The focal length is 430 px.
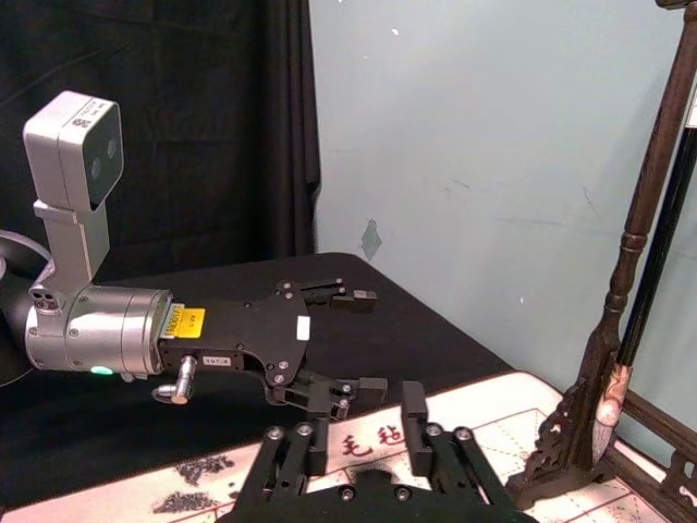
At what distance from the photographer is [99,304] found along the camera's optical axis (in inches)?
10.60

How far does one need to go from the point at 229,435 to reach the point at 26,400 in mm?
202

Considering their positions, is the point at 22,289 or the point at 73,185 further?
the point at 22,289

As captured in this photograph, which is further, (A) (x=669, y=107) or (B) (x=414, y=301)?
(B) (x=414, y=301)

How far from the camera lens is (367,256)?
2.457 feet

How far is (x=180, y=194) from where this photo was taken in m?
0.749

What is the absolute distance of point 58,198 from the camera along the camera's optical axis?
195 mm

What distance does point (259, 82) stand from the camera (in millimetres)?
772

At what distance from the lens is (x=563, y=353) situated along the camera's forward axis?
0.441 metres

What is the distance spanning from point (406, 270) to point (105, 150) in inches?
19.84

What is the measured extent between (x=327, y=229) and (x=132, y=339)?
618 mm

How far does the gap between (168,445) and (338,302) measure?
185 mm

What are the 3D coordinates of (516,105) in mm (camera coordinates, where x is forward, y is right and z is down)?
(444, 175, -165)

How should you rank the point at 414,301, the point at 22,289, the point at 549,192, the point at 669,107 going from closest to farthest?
the point at 669,107 < the point at 22,289 < the point at 549,192 < the point at 414,301

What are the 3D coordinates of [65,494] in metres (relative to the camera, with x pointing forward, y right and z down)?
(0.308, -0.206, 0.168)

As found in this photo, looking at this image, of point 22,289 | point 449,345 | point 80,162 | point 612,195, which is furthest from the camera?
point 449,345

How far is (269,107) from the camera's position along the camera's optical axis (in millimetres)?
773

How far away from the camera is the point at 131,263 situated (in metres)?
0.734

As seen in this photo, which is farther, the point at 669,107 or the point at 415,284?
the point at 415,284

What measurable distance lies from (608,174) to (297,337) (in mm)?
307

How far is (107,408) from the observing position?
1.244ft

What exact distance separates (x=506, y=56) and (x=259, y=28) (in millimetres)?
479

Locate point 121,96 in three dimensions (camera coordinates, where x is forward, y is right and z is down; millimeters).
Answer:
(656, -353, -258)
